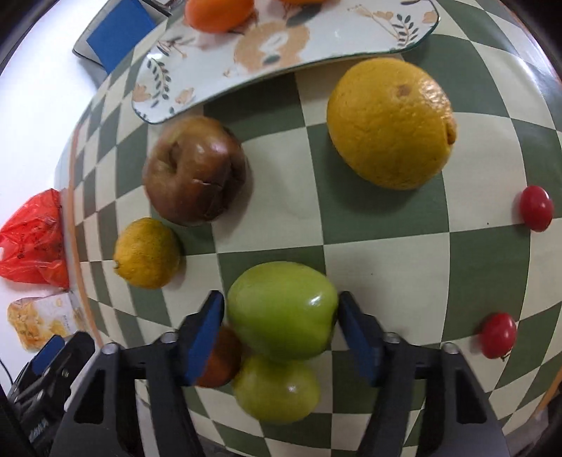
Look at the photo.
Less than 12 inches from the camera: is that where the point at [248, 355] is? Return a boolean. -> True
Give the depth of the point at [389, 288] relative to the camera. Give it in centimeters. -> Around 12 centimeters
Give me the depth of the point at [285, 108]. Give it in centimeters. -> Around 13 centimeters
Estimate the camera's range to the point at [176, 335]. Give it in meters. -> Around 0.08 meters
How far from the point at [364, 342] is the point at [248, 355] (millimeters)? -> Around 109 millimeters
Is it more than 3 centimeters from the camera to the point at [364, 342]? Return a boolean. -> True
